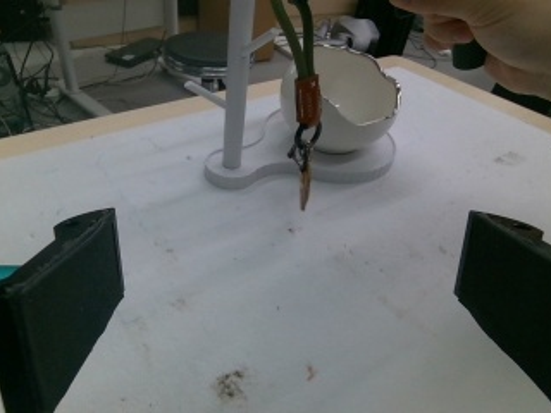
1. how far away is the white upright post at pixel (236, 81) from the camera in this shot
I need it in centimeters.
34.0 centimetres
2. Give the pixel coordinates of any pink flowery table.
I don't see any pink flowery table in this image.
